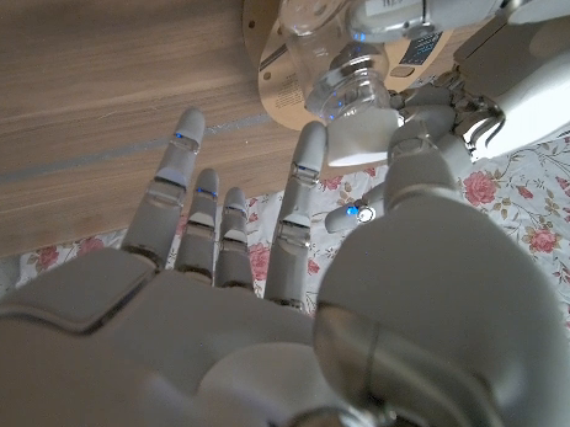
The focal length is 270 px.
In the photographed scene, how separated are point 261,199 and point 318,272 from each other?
0.20 metres

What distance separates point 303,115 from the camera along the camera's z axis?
12.91 inches

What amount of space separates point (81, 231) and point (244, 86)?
45.8cm

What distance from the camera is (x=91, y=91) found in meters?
0.29

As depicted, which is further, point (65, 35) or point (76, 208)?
point (76, 208)

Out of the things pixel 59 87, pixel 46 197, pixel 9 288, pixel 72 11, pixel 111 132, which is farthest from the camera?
pixel 9 288

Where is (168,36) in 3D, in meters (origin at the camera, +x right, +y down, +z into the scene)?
(-0.114, -0.158, 0.264)

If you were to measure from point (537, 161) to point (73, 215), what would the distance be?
1096 mm

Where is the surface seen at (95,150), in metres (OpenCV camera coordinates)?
(-0.260, -0.079, 0.361)

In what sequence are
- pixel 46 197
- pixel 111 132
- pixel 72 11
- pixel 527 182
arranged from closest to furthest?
pixel 72 11, pixel 111 132, pixel 46 197, pixel 527 182

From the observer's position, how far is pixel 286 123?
329 mm

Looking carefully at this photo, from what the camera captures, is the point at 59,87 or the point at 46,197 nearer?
the point at 59,87

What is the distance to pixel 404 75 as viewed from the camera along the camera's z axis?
0.32m

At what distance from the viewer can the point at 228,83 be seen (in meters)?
0.34

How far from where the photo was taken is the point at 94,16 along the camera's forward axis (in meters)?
0.23

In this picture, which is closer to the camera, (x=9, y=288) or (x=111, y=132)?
(x=111, y=132)

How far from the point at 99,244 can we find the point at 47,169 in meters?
0.27

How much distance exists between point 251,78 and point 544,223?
790mm

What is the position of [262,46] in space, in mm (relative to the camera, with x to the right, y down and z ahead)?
(-25, -164, 298)

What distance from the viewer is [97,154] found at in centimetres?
36.8

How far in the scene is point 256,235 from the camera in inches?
24.71

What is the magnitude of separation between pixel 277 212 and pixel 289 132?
225mm

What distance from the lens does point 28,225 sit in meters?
0.46
